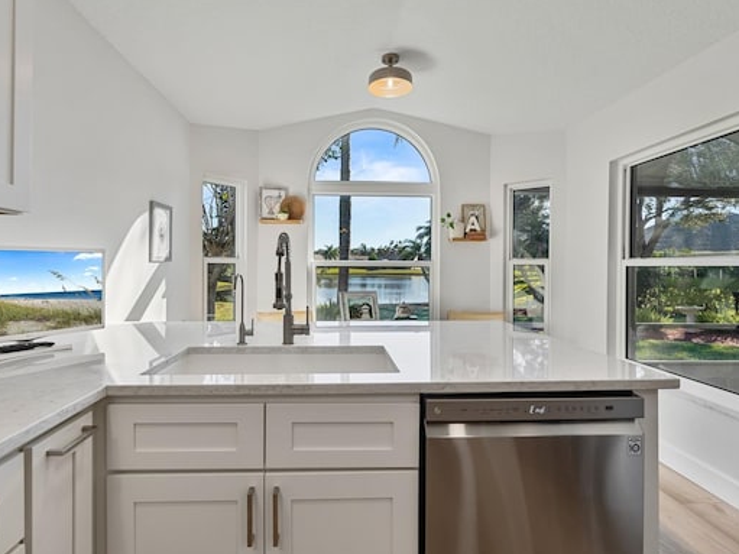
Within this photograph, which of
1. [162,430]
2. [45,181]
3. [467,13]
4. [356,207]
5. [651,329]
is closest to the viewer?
[162,430]

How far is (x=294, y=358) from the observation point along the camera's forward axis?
1826mm

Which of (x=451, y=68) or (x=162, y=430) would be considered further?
(x=451, y=68)

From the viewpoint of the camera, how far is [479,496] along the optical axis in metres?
1.33

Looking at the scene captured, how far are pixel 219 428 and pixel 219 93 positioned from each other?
2940mm

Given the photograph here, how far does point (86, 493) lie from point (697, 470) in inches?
121

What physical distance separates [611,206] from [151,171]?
340 centimetres

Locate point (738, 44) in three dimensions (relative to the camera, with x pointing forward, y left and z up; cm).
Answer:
(245, -190, 120)

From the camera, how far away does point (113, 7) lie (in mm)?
2286

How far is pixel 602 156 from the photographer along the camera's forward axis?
144 inches

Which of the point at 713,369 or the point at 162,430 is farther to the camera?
the point at 713,369

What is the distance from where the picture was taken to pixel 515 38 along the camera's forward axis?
9.35 feet

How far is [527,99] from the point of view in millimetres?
3668

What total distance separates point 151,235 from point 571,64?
120 inches

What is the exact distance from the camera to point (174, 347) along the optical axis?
69.9 inches

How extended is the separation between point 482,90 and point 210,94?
6.89ft

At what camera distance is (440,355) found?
1716 millimetres

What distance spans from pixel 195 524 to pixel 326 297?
10.8 feet

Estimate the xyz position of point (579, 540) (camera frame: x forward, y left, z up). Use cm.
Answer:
(136, -60, -75)

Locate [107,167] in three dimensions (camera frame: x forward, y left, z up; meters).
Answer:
(2.59, 1.51, 0.63)

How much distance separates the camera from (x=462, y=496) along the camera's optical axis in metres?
1.32

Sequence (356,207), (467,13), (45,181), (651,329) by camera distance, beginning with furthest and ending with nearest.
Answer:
(356,207)
(651,329)
(467,13)
(45,181)
